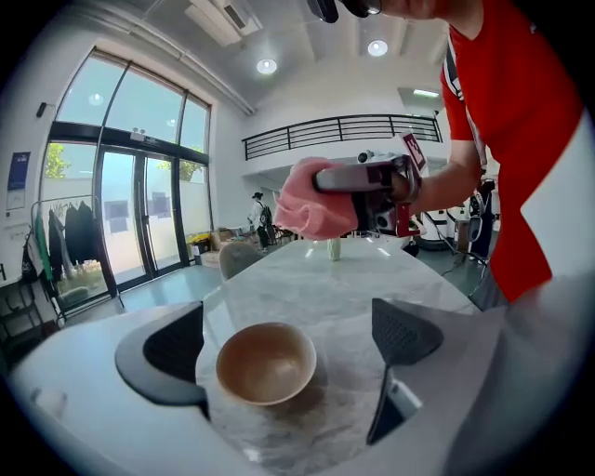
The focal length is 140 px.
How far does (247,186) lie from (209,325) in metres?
4.874

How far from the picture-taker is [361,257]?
57.0 cm

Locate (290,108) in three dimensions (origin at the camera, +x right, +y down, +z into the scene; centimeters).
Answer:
(-7.7, -403.0, 353.3)

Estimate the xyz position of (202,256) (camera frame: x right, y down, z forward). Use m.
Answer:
(-2.006, 0.462, 2.768)

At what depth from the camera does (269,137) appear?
390.7 centimetres

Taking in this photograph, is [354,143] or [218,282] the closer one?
[218,282]

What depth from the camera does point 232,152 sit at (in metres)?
3.708

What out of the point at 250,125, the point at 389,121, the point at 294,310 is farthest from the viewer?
the point at 250,125

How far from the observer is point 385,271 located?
410 mm

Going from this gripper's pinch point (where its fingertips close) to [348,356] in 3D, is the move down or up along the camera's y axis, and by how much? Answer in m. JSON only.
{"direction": "down", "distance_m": 0.127}

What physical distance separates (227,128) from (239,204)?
2.358m

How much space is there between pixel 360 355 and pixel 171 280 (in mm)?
2977

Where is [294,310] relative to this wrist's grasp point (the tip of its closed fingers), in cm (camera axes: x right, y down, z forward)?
(-0.5, 11.5, 17.8)

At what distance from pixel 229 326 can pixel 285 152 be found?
444.7 centimetres

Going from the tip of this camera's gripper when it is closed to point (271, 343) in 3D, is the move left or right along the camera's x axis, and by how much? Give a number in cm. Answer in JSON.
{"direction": "left", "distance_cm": 4.0}

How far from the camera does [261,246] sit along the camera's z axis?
13.063ft

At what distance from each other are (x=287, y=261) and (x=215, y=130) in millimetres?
4280

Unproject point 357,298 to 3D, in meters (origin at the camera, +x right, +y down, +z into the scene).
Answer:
(0.155, 0.153, 0.302)

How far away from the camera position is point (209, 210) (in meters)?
3.373

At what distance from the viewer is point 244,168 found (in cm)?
422.8

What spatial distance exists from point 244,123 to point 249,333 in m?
5.779

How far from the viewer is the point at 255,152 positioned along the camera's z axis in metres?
4.125

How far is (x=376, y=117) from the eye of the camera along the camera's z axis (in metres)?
2.959

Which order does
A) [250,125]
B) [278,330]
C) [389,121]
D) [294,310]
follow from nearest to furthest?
[278,330]
[294,310]
[389,121]
[250,125]

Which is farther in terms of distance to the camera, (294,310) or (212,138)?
(212,138)

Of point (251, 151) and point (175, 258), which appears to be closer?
point (175, 258)

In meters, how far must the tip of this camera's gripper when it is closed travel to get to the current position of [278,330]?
0.111
